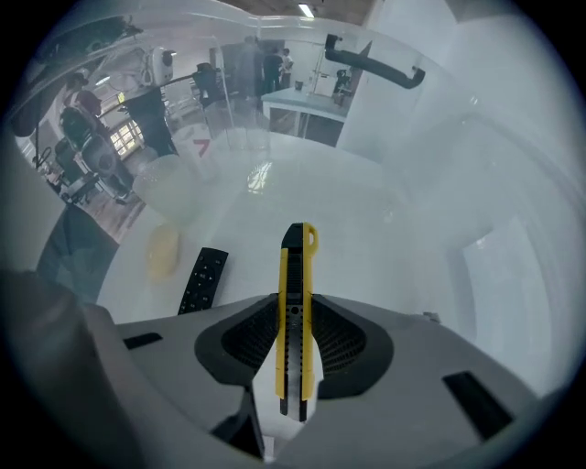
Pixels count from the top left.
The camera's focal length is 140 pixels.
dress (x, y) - Not in frame
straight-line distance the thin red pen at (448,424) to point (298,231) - No thin red pen visible
pixel of the worktop - (385,220)
yellow-and-black knife in view - Yes
depth gap the white table at (393,256) vs point (308,329) - 0.147 m
d(point (198,237), point (172,298)) - 0.113 m
utility knife position in the image - (296,311)
